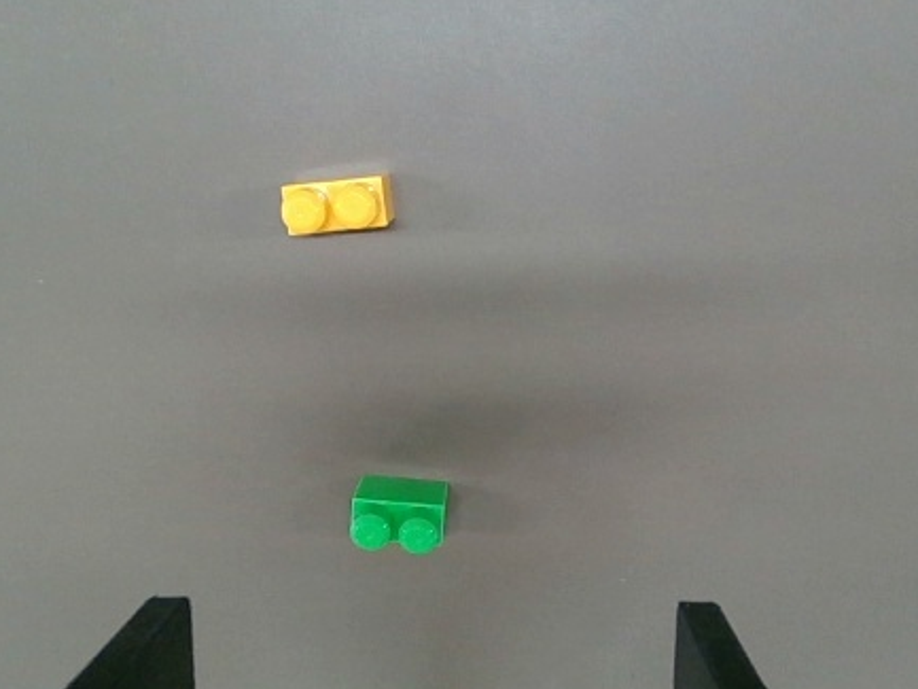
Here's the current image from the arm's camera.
how much do i slide the jaws over and up or down so they're lined up on the yellow block at (359, 204)
Measure in mm. Leave out the unit. Positive means right and up.
Answer:
(-71, +97)
Would the gripper still be short of the yellow block at (359, 204) after advancing 680 mm in the direction it points?
Answer:
no
